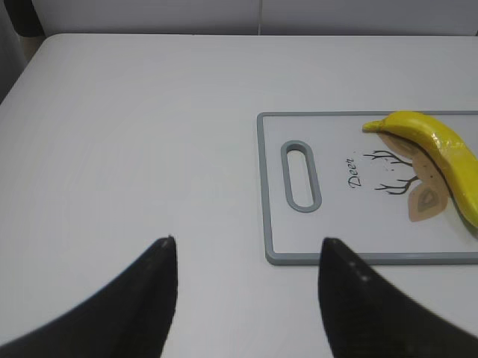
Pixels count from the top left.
Q1. How far do I need to slide sideways to line up with the banana at x=457, y=163? Use millimeters. Return JSON. Use signs: + is right.
A1. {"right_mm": 240}

Q2. What's the approach-axis offset to the banana at x=457, y=163 from the fingertips? Use millimeters. Return JSON.
A2. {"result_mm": 292}

